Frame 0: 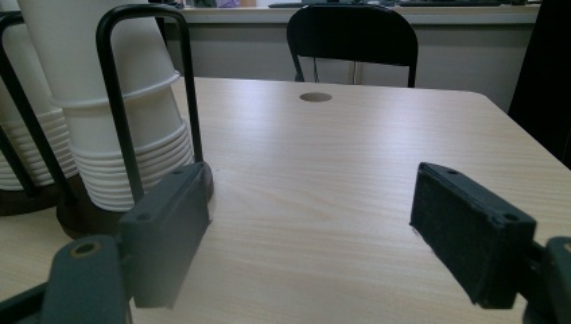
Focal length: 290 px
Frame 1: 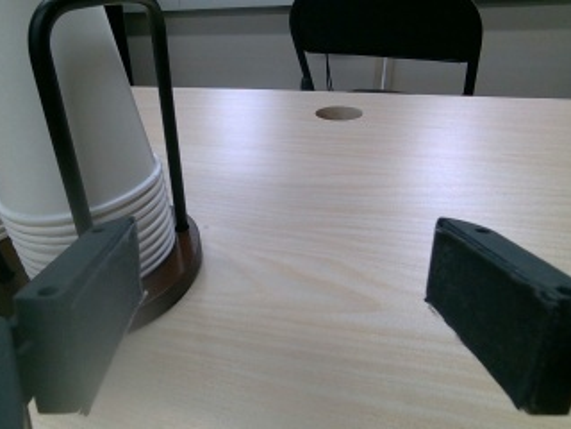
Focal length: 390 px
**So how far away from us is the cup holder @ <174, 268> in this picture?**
7.3 in

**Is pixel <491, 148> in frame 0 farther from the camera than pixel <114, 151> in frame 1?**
Yes

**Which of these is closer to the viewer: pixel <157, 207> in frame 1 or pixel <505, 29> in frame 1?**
Pixel <157, 207> in frame 1

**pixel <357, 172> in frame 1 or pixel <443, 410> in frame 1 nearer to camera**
Pixel <443, 410> in frame 1

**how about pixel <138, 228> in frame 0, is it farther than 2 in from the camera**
Yes

